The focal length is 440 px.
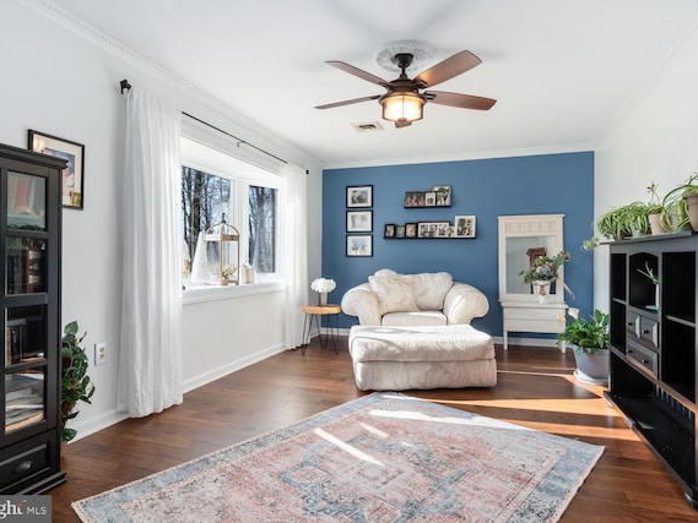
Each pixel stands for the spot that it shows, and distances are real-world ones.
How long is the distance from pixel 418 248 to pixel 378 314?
4.91 ft

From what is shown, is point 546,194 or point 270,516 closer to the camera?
point 270,516

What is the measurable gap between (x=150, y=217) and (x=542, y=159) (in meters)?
4.47

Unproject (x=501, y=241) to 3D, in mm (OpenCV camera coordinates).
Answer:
(1900, -245, 5491)

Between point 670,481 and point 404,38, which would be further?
point 404,38

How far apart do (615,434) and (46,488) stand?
3.07 metres

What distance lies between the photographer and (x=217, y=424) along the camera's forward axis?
2.90 m

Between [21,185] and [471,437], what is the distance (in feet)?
8.72

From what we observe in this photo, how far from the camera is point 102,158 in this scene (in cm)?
287

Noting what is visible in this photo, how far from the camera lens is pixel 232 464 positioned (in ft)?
7.57

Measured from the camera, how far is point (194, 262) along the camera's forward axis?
4255 mm

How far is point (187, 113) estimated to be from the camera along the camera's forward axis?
3.57 m

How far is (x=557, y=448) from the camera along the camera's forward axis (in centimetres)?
246

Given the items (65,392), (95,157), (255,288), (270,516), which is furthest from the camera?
(255,288)

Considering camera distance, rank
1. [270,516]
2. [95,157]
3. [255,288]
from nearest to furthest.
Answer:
1. [270,516]
2. [95,157]
3. [255,288]

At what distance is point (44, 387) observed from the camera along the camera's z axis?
2.12m

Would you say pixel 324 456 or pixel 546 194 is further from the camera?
pixel 546 194

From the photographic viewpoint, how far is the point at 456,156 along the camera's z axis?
5652mm

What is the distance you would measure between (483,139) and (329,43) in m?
2.71

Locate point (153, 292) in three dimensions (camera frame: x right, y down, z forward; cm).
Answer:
(-134, 21, 309)

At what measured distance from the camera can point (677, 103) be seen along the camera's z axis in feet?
9.37

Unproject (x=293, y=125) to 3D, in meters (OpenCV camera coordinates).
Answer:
(-0.56, -1.38, 4.52)

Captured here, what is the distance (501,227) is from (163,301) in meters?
4.03
